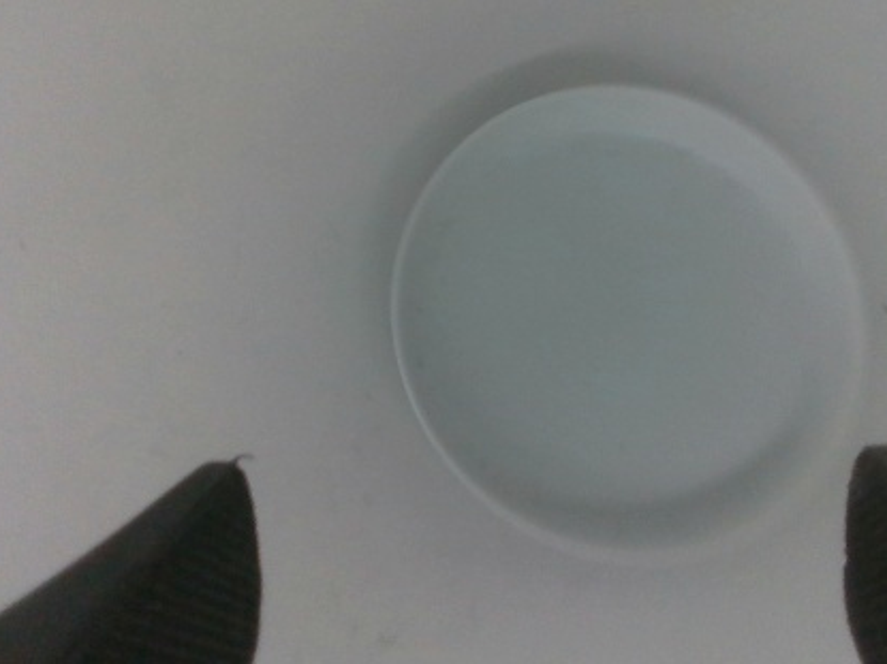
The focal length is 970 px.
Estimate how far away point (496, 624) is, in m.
0.347
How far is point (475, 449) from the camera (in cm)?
35.4
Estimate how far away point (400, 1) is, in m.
0.398
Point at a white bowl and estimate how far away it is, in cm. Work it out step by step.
Position in the image: (629, 312)
Edges: (490, 118), (756, 516)
Size in pixels = sqrt((756 - 490)^2 + (516 - 118)^2) = 479 px
Physical size ≈ 18.7 cm
Distance from the camera = focal length * physical size / size in pixels = 970 * 18.7 / 479 = 37.9 cm
